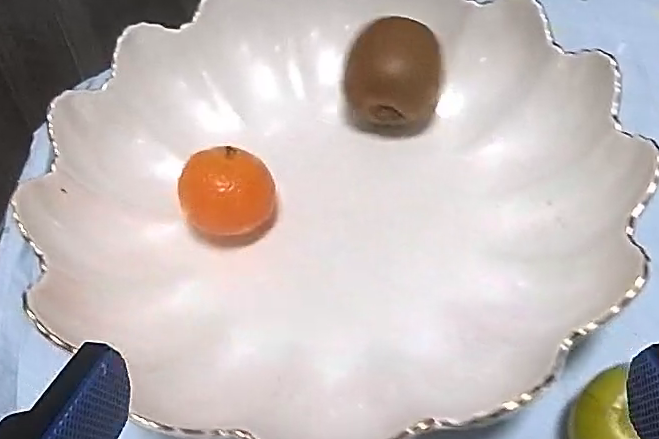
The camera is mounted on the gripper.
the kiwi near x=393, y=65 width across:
51 millimeters
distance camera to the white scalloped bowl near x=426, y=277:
280 millimeters
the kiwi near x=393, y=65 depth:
315 millimeters
